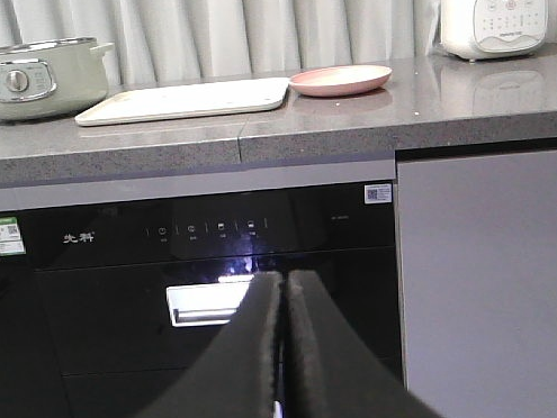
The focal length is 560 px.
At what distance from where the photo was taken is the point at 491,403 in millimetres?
976

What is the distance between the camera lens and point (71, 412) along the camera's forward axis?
1.05 m

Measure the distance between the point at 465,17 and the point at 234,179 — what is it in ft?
2.13

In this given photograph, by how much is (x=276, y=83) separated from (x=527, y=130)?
0.54m

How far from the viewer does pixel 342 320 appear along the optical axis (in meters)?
0.10

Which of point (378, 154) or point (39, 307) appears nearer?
point (378, 154)

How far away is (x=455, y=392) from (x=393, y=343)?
0.470 feet

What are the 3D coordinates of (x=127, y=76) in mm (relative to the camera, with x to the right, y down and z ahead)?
(-395, -347, 1451)

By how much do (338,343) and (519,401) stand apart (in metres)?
1.01

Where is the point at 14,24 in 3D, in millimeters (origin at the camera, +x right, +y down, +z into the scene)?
(-681, -478, 1429)

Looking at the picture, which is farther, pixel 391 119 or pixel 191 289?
pixel 191 289

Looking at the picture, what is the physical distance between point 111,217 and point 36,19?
0.79 metres

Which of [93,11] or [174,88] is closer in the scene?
[174,88]

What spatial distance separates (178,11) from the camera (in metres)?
1.35

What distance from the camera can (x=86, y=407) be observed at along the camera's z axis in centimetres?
104.2

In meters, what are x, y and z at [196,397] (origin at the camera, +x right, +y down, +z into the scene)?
(-0.010, 0.024, 0.073)

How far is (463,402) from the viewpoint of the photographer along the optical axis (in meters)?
0.98

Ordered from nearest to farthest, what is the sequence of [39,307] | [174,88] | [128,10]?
[39,307], [174,88], [128,10]

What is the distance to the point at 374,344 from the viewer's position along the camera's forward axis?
0.95 m

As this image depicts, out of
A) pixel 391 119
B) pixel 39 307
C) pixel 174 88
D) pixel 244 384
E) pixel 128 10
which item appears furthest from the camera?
pixel 128 10

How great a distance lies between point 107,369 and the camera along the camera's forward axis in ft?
3.30

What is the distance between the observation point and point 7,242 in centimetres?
91.9

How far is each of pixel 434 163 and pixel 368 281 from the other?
222 mm
